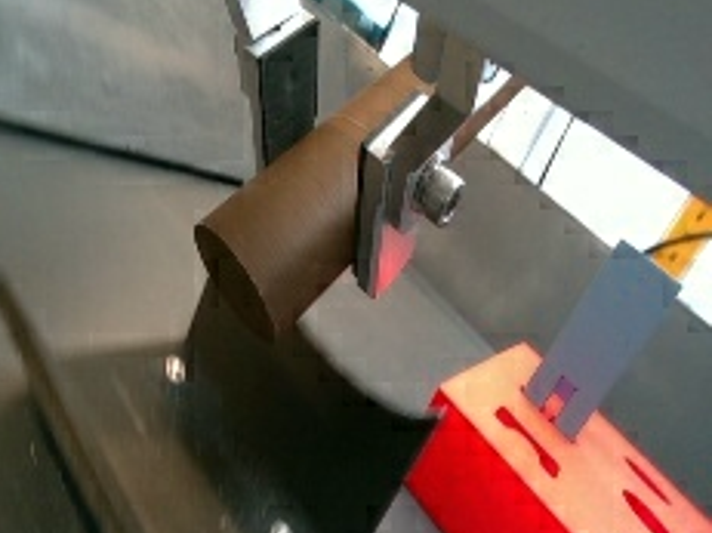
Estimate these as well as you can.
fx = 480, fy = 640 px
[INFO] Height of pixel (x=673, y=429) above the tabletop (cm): 6
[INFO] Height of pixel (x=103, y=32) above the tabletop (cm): 5
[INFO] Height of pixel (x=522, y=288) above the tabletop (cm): 6
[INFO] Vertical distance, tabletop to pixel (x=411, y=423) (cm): 7
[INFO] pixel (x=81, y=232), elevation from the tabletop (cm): 0
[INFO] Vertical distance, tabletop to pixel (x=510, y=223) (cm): 10
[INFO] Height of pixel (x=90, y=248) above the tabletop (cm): 0
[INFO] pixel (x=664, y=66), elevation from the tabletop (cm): 16
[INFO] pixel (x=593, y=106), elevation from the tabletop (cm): 15
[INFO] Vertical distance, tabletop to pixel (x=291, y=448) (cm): 2
